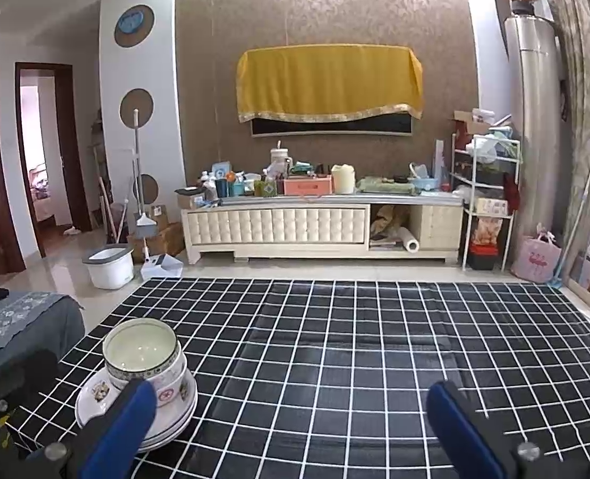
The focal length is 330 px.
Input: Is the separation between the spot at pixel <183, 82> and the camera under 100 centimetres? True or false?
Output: False
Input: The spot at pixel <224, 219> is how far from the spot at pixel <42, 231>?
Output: 325.3 centimetres
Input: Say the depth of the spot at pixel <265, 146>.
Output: 214.6 centimetres
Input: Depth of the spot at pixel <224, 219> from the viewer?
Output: 195.7 centimetres
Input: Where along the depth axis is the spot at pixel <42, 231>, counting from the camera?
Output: 337.6 centimetres
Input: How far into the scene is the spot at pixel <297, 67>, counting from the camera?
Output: 188.6 centimetres
